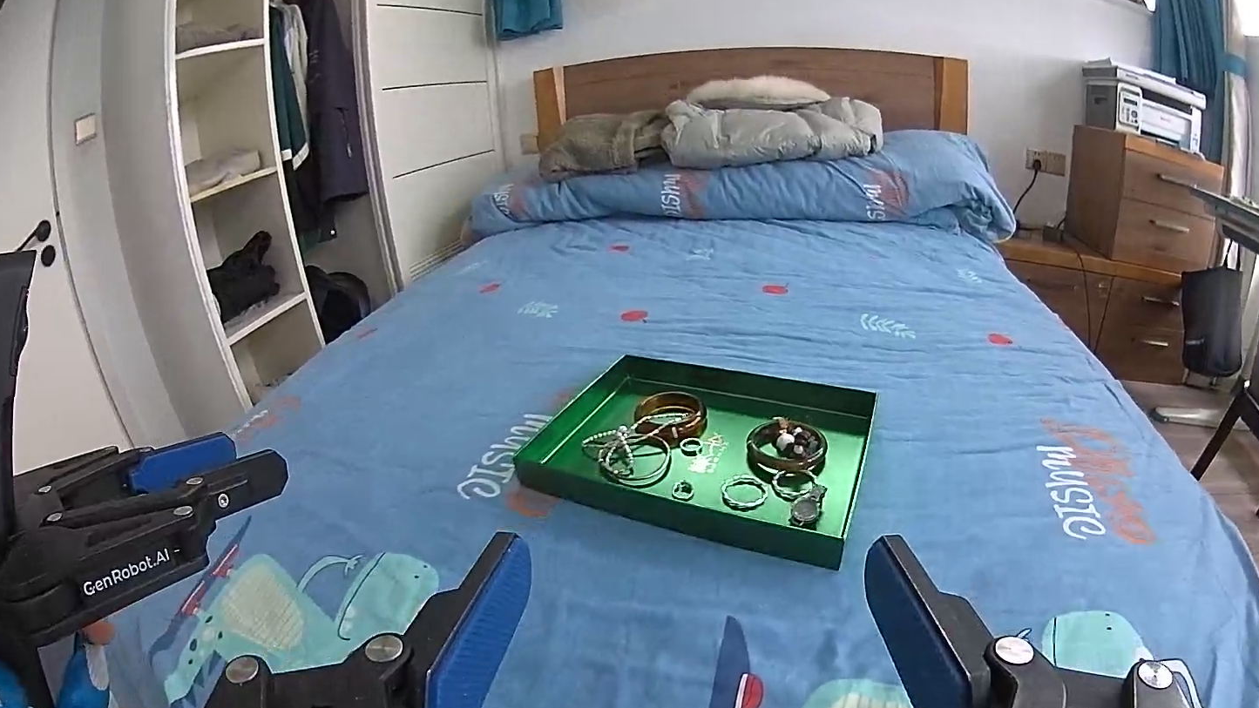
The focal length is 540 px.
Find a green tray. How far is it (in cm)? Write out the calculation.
Position in the image: (741, 401)
Endpoints: (560, 412), (858, 482)
Size in pixels = sqrt((858 - 560)^2 + (482 - 412)^2) = 306 px
True size: about 30.5 cm
Depth = focal length * true size / size in pixels = 540 * 30.5 / 306 = 53.8 cm
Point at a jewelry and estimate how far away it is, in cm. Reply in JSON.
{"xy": [741, 479], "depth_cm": 47.9}
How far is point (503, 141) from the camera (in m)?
1.94
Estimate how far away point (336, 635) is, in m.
0.34
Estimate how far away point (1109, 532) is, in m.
0.37
